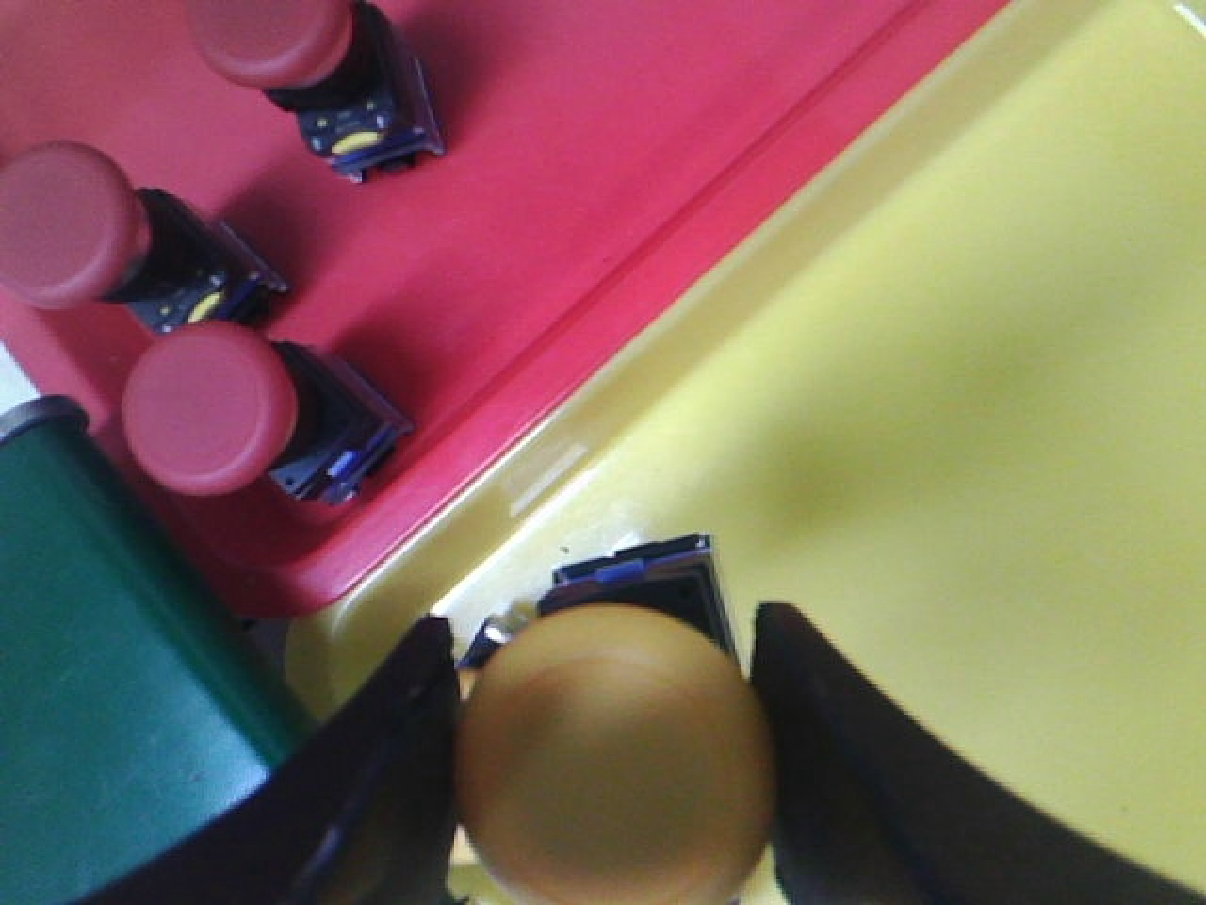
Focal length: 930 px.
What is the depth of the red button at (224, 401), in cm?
20.2
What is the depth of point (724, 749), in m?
0.10
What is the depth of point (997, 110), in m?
0.26
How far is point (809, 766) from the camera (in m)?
0.09
